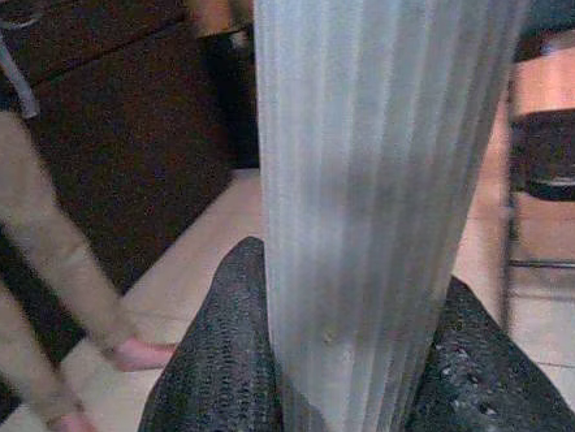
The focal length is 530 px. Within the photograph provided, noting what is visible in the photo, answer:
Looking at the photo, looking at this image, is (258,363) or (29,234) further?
(29,234)

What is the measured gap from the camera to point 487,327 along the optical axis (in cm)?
7.5

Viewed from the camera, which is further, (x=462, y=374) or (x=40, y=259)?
(x=40, y=259)

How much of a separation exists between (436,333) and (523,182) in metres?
0.973

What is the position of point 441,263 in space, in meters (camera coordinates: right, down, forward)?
(0.018, 0.005, 0.061)

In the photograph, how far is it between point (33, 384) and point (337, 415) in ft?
3.760

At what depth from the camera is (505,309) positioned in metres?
1.082

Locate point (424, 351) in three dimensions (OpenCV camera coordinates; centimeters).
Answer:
(1.7, 1.7, 6.7)

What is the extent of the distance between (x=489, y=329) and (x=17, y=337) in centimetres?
112.0

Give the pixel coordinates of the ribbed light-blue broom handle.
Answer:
[385, 176]

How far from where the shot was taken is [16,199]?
1053 millimetres

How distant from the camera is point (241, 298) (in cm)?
7.6

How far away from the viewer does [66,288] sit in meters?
1.168

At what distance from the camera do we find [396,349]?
63 mm

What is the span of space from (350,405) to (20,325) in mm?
1119

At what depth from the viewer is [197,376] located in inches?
2.67

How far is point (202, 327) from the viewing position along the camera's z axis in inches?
2.95
